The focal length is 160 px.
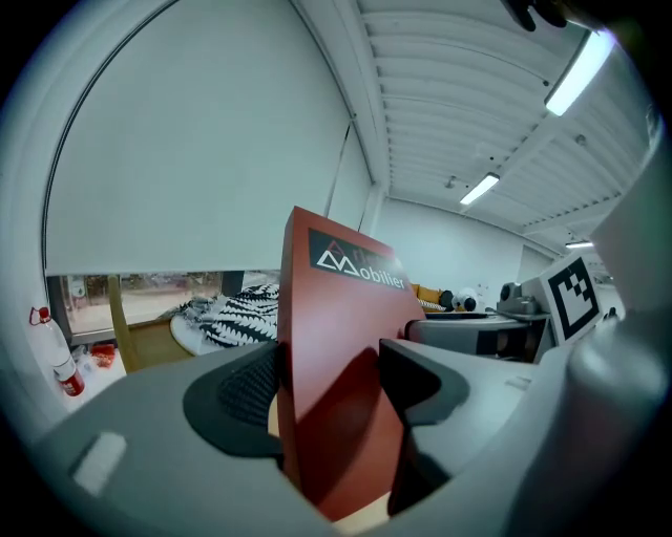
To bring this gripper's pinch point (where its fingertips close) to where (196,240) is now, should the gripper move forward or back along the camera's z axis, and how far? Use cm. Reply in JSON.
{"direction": "forward", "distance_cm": 44.9}

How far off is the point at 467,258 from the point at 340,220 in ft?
11.874

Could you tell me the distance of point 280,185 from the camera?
0.919 m

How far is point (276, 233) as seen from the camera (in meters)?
1.021

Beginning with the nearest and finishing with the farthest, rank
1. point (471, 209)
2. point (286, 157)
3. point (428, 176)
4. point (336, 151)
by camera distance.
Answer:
point (286, 157) → point (336, 151) → point (428, 176) → point (471, 209)

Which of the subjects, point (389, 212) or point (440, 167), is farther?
point (389, 212)

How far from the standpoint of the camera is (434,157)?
81.14 inches

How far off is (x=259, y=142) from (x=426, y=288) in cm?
415.2

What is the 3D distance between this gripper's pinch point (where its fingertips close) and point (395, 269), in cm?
8.6

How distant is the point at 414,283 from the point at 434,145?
10.101 feet

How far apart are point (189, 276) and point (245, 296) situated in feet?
1.132

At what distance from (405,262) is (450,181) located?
2200 mm

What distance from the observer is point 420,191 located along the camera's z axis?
336.5cm

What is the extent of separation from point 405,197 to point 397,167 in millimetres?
1135

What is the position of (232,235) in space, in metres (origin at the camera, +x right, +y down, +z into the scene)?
(-0.497, -0.151, 0.723)

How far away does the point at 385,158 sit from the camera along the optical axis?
2.399 m

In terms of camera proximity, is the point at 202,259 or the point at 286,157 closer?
the point at 202,259

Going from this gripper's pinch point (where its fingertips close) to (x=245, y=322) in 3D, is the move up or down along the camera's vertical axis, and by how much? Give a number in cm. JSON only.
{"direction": "down", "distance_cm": 10.7}

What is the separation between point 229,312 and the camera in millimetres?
416

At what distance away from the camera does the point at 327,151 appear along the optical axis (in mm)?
1251

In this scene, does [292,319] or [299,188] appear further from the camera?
[299,188]

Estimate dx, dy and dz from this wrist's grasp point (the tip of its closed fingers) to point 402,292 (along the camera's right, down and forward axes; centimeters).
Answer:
(5.8, -2.8, 2.8)

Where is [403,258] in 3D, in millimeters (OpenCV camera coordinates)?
(1870, -173, 3858)

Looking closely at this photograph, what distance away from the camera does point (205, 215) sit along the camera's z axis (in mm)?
563

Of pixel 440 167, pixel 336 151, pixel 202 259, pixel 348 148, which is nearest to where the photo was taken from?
pixel 202 259

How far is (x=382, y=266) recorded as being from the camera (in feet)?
0.470

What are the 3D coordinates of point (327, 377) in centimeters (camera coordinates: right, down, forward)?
(-0.2, 5.9, 7.3)
